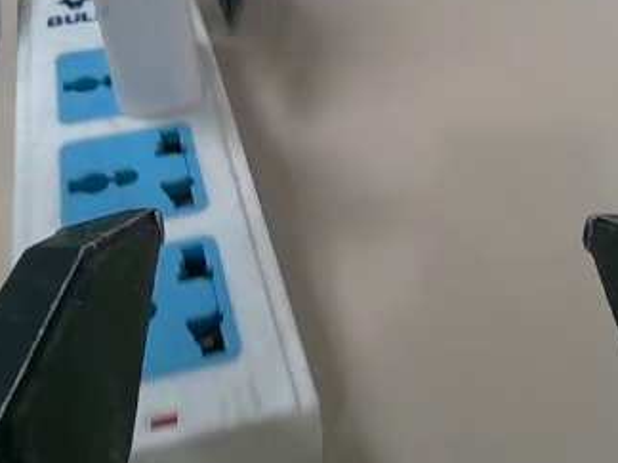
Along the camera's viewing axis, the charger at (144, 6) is 17 centimetres out.
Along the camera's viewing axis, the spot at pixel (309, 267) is 20 centimetres out.
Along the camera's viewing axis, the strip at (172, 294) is 16 centimetres out.
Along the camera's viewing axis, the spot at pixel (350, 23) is 28 centimetres out.
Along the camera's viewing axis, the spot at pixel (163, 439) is 13 centimetres out.
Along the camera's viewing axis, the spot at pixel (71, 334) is 7 centimetres out.
